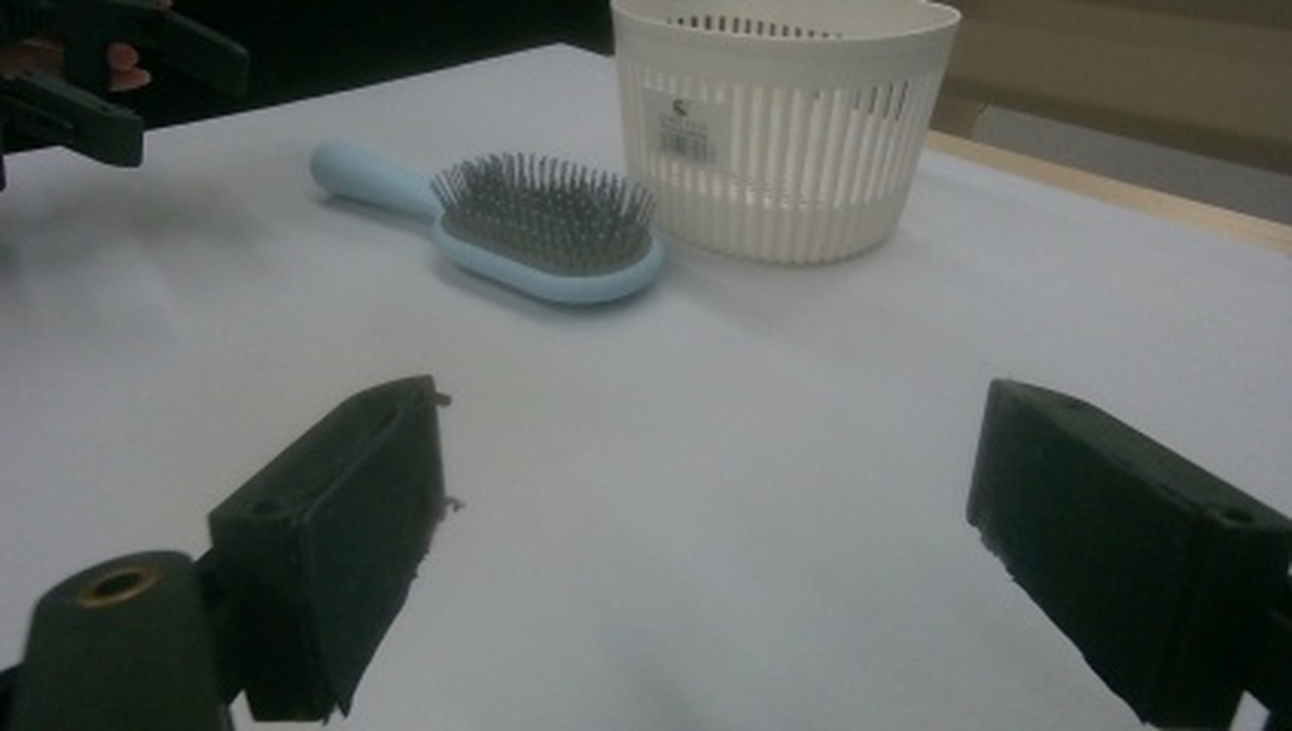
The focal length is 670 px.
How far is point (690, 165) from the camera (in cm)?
30.3
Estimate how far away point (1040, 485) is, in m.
0.08
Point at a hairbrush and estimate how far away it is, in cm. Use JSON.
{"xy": [522, 229], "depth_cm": 28.8}
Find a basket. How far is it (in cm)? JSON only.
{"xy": [784, 126], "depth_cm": 28.1}
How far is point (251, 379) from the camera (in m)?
0.25
